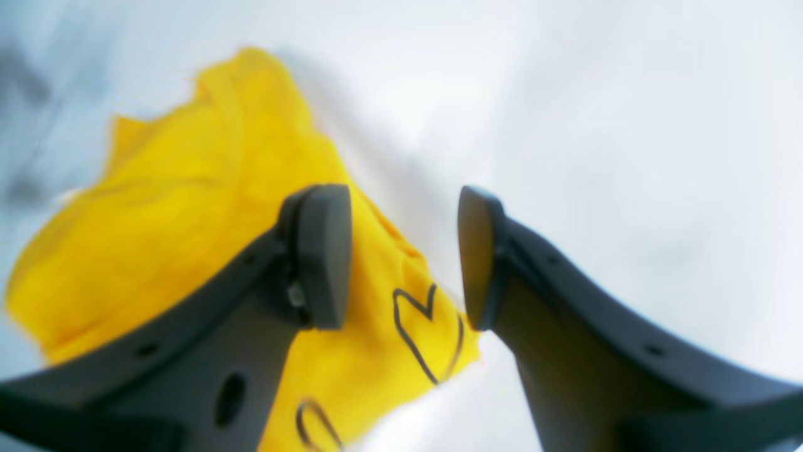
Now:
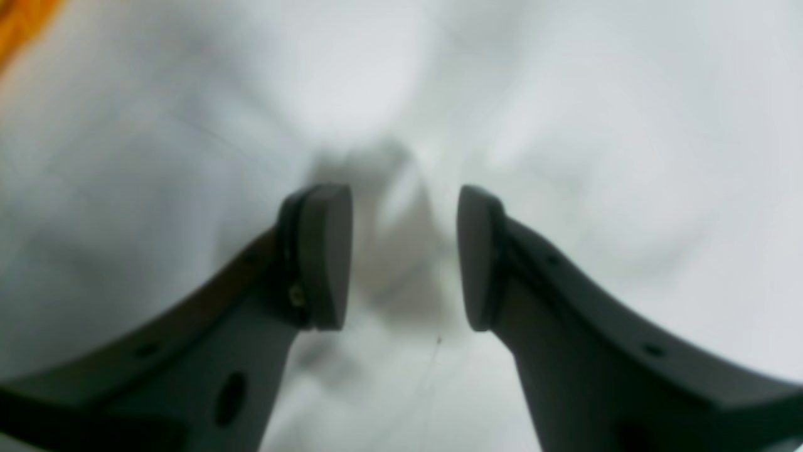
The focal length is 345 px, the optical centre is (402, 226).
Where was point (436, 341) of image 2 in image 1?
out of view
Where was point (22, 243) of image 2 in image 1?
out of view
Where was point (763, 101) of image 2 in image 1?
out of view
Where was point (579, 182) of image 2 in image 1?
out of view
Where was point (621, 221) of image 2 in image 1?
out of view
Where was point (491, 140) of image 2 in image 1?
out of view
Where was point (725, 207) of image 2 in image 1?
out of view
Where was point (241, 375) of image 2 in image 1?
on the gripper
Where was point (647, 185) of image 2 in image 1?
out of view
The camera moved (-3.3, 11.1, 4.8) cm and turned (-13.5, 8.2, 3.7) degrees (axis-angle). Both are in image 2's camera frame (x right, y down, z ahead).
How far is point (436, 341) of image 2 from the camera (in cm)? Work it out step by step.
In image 1: out of view, so can't triangulate
Depth ≈ 14.0 cm
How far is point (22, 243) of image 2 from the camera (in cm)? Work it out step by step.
In image 1: out of view, so can't triangulate
Depth ≈ 13.8 cm
